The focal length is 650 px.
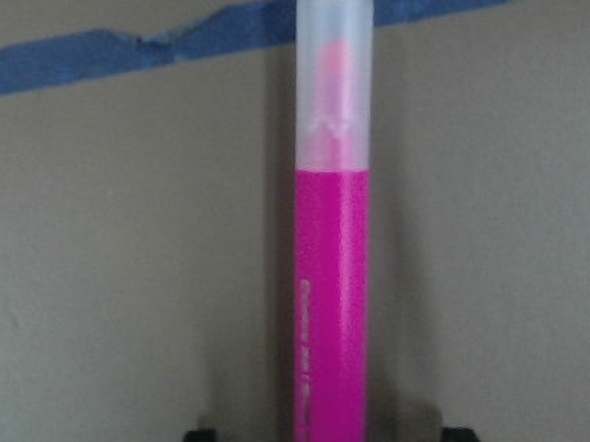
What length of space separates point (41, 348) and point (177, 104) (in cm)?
6.4

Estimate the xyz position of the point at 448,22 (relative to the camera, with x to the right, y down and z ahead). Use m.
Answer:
(0.033, -0.043, 0.142)

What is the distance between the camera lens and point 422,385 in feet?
0.505

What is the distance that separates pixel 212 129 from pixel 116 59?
0.083ft

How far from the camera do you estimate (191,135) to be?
142 mm

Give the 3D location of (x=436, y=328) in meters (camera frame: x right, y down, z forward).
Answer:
(0.033, 0.025, 0.152)

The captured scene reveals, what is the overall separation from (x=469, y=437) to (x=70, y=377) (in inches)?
3.62

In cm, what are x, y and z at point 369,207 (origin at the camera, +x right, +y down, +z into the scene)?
(1.7, -0.3, 14.7)

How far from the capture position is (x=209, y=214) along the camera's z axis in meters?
0.145

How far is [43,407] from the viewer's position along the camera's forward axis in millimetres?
150

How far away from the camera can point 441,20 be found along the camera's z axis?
0.142 m

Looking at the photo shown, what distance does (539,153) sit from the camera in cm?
14.7

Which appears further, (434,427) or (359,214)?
(434,427)

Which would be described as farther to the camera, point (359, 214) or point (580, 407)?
point (580, 407)

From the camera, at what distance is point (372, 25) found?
0.141m

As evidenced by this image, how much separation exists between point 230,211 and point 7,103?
5.3cm

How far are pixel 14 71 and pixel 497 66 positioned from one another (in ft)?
0.344

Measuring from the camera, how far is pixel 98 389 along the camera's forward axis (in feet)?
0.491

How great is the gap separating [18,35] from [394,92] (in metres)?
0.082

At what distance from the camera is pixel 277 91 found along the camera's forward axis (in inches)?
5.59
